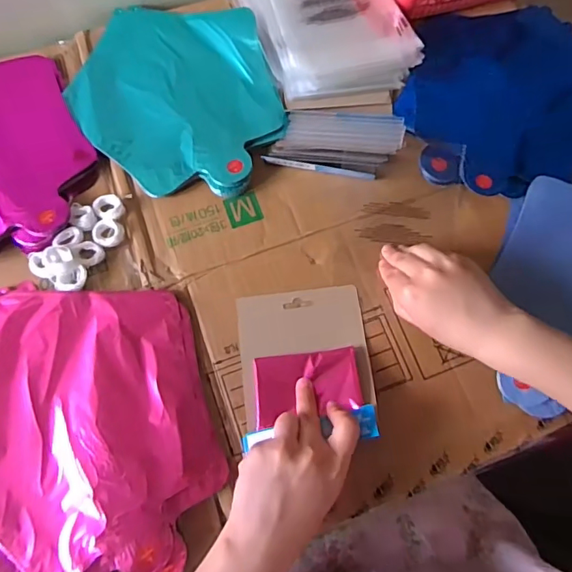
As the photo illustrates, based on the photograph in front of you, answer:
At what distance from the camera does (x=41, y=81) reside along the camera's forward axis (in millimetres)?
535

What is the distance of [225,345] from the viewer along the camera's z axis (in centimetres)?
45.4

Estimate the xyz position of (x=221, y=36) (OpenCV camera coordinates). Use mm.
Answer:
(-73, -281, 544)

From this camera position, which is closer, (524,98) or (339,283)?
(339,283)

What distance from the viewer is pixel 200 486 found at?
16.29 inches

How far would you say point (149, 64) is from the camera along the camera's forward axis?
1.778ft

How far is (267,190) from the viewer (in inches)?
19.53

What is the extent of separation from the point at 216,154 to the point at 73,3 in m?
0.26

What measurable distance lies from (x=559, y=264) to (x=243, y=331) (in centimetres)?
31.3

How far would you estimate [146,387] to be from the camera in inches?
16.92

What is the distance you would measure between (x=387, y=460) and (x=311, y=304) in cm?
15.2

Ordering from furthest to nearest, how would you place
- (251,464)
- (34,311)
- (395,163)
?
(395,163)
(34,311)
(251,464)

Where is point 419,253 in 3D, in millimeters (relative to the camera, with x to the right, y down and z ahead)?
(117, -29, 429)

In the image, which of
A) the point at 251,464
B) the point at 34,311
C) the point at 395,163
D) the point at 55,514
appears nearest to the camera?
the point at 251,464

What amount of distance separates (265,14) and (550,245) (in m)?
0.39

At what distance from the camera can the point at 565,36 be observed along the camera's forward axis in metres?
0.56

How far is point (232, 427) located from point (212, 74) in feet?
1.21

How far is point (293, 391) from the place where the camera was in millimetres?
432

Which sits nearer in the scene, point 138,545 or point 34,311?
point 138,545

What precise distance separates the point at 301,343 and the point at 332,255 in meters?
0.09

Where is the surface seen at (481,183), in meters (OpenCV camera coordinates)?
(0.195, -0.103, 0.483)

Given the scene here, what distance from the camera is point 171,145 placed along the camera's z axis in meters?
0.50
